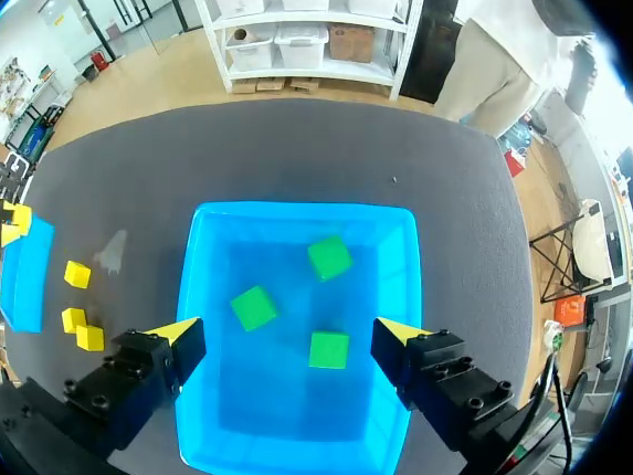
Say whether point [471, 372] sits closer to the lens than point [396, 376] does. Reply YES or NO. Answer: YES
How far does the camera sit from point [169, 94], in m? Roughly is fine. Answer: 1.35 metres
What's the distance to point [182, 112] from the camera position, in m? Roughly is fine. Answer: 0.30 metres
